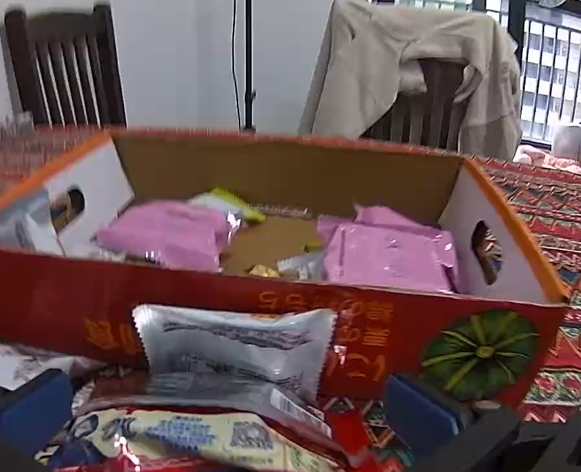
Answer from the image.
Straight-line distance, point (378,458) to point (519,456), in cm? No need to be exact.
It comes to 14 cm.
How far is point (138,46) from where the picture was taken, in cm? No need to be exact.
Roughly 135 cm.
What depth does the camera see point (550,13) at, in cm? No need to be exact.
About 303 cm.
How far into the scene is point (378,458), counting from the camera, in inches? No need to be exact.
Approximately 8 in.
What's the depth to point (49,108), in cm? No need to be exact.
Point (49,108) sits about 90 cm away.
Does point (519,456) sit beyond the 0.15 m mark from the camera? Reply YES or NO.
NO
